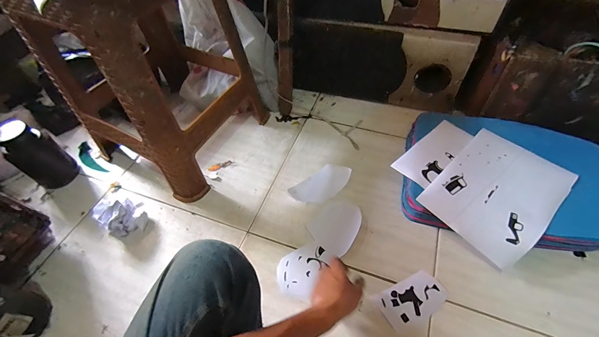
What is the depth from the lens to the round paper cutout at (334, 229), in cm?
65.1
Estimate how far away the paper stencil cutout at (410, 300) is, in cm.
55.2
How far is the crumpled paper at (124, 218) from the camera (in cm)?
66.3
